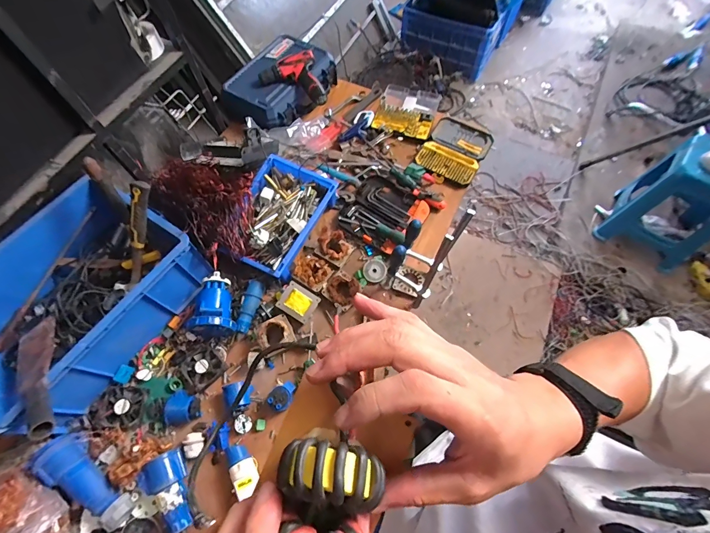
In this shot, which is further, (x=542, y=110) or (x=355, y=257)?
(x=542, y=110)

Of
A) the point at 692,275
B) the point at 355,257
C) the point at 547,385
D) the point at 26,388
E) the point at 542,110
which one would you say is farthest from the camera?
the point at 542,110

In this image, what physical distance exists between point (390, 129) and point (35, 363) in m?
1.08

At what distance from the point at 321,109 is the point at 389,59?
60.94 inches

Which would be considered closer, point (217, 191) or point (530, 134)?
point (217, 191)

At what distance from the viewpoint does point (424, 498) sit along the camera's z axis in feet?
0.61

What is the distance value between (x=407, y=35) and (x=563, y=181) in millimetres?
1493

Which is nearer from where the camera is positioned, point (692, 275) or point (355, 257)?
point (355, 257)

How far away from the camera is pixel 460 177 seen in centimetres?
106.5

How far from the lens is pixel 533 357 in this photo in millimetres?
1526

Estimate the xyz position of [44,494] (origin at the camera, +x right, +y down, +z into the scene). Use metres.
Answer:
(-0.552, 0.406, 0.611)

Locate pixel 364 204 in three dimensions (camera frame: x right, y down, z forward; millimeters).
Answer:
(28, -182, 1004)

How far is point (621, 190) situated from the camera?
81.30 inches

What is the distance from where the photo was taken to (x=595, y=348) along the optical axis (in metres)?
0.32

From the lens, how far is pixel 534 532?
0.29m

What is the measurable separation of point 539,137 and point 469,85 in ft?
2.20

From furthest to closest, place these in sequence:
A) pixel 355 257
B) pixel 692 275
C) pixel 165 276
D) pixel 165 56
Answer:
pixel 692 275
pixel 165 56
pixel 355 257
pixel 165 276

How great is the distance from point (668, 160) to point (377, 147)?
199.2 cm

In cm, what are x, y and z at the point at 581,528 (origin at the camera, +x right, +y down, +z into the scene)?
(15.9, 18.3, 24.0)

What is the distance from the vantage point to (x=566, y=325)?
64.52 inches

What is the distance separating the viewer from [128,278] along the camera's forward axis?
0.86 meters

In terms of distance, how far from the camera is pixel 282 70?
110.0 centimetres

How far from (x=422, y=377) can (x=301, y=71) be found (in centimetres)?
116.9
